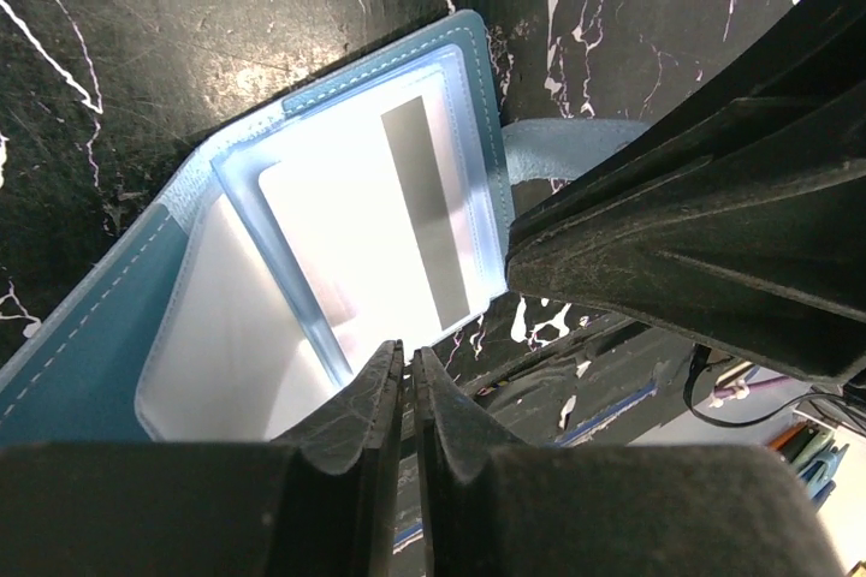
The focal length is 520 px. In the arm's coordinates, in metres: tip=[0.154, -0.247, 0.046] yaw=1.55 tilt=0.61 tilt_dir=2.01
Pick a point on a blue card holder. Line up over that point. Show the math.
Blue card holder: pixel (315, 243)
Going straight down, the gripper lands at: (366, 311)
Gap right in the picture ≈ -0.014 m
Gap up in the picture ≈ 0.029 m
Picture right, in the arm's axes = (cos(yaw), sin(yaw)) = (cos(1.55), sin(1.55)) = (0.021, 1.000)
Picture up, in the arm's axes = (-sin(yaw), cos(yaw)) = (-1.000, 0.021)
Move = gap right · picture right + gap up · picture up = -0.014 · (0.021, 1.000) + 0.029 · (-1.000, 0.021) = (-0.029, -0.013) m
New position = tip + move = (0.154, -0.247) + (-0.029, -0.013) = (0.125, -0.260) m
Length of the move = √((-0.029)² + (-0.013)²) = 0.032 m
Lined up to begin with (within 0.02 m)? 0.032 ≥ 0.02, so no
